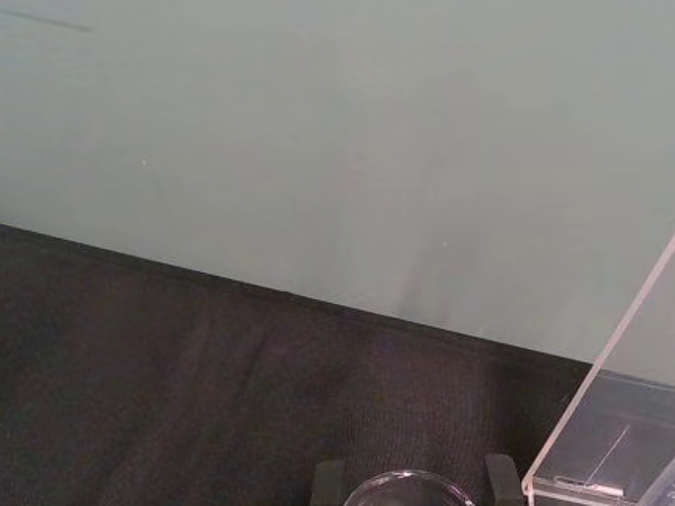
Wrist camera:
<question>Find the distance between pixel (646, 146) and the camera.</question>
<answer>roughly 47.3cm</answer>
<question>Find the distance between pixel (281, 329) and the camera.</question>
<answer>roughly 27.1cm</answer>
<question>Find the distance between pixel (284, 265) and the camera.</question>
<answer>roughly 65.6cm</answer>
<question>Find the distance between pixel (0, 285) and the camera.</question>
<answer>roughly 26.9cm</answer>
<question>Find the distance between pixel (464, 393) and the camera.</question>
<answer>roughly 25.7cm</answer>
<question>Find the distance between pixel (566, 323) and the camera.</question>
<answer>roughly 62.3cm</answer>
